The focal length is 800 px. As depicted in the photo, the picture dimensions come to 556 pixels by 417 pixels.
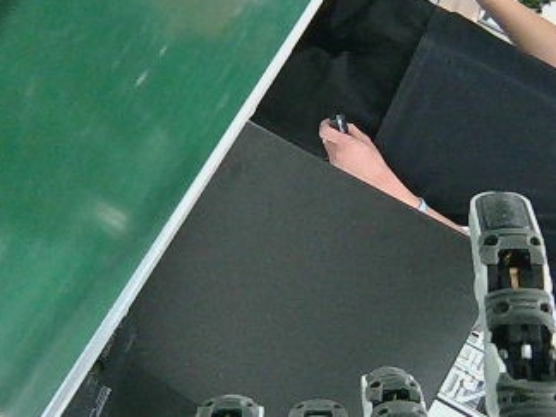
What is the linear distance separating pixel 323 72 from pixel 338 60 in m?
0.033

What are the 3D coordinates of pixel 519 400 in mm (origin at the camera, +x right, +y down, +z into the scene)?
(53, 43, 171)

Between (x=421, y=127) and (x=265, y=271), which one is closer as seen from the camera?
(x=265, y=271)

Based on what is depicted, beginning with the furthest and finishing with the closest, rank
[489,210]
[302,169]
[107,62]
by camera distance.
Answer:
[302,169], [489,210], [107,62]

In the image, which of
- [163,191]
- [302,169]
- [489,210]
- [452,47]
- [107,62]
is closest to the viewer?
[107,62]

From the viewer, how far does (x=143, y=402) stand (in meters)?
0.627

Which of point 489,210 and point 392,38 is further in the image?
point 392,38

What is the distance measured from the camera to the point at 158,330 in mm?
623

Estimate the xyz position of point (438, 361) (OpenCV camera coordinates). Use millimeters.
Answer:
(113, 108, 553)

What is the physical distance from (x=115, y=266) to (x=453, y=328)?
0.352 metres

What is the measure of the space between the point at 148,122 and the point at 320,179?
1.223 ft

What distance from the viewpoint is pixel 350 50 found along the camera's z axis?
53.59 inches

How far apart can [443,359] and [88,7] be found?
443 millimetres

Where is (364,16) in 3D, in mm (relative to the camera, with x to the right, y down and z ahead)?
(146, -323, 1348)

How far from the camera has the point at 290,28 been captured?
0.297m

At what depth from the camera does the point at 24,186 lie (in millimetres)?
175

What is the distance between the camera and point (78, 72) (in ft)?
0.563

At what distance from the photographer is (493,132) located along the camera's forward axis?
1238mm

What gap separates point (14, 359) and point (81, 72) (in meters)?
0.087

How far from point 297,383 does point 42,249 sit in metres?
0.409

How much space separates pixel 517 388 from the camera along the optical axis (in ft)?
0.573

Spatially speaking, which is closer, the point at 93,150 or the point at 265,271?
the point at 93,150

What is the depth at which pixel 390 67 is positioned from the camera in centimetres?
132.2
